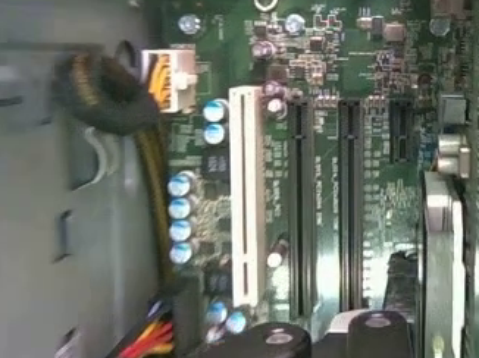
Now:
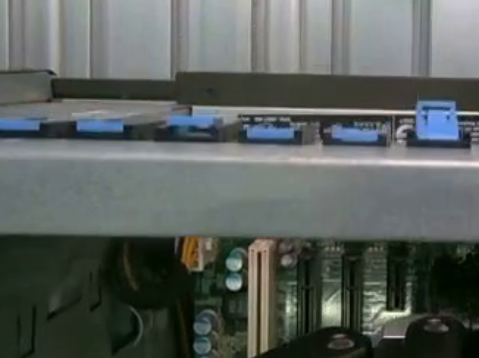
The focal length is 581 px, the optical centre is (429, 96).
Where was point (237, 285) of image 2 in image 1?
[217, 138]
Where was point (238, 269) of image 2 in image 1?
[219, 119]
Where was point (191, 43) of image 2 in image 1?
out of view
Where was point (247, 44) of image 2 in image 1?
out of view
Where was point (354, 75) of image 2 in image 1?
out of view
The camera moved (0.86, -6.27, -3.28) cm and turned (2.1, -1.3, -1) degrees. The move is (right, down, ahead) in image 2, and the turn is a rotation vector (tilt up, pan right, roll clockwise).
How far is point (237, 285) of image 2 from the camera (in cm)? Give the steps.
In image 1: (217, 138)
Lens distortion: small
Corrected for the turn = (217, 138) rotated by (-2.1, 1.3, 1) degrees = (230, 155)
Parallax in y = 155 - 285 = -130 px
Pixels from centre = 155 - 96 = 59 px
Depth = (focal length × move down - pixels from centre × move ahead) / parallax = (581 × (-6.27) - 59 × (-3.28)) / (-130) = (-3642.87 - (-193.52)) / (-130) = -3449.35 / (-130) = 26.5 cm
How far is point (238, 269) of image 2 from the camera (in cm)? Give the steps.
In image 1: (219, 119)
Lens distortion: small
Corrected for the turn = (219, 119) rotated by (-2.1, 1.3, 1) degrees = (233, 137)
Parallax in y = 137 - 269 = -132 px
Pixels from centre = 137 - 96 = 41 px
Depth = (focal length × move down - pixels from centre × move ahead) / parallax = (581 × (-6.27) - 41 × (-3.28)) / (-132) = (-3642.87 - (-134.48)) / (-132) = -3508.39 / (-132) = 26.6 cm
